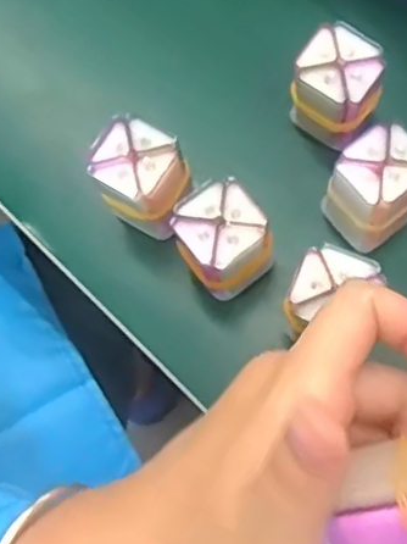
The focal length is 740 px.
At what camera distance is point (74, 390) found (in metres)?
0.508

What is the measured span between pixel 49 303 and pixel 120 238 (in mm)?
210

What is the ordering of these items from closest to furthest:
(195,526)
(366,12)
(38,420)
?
(195,526) < (366,12) < (38,420)

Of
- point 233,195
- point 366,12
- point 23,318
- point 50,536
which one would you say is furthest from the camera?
point 23,318

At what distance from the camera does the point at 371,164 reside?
300mm

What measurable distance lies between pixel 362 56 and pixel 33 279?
1.140ft

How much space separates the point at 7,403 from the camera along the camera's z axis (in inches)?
20.41

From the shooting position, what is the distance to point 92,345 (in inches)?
20.85

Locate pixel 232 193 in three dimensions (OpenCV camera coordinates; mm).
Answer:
(12, -33, 306)

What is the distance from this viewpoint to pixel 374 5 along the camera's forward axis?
43.7cm

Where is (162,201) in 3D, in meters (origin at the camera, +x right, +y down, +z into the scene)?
(-0.018, -0.031, 0.327)

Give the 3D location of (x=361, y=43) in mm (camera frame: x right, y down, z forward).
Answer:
(69, -100, 315)

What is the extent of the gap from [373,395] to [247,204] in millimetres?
98

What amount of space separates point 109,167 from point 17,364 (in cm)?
26.7

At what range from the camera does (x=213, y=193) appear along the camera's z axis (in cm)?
30.6

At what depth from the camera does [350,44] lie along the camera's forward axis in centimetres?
31.4

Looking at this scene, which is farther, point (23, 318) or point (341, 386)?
point (23, 318)

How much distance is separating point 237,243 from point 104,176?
65 mm

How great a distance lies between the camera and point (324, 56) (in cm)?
31.4

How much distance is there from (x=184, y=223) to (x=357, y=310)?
9.7cm

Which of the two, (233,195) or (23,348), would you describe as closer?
(233,195)

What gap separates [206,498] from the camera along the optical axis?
0.223 m

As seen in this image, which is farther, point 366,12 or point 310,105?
point 366,12
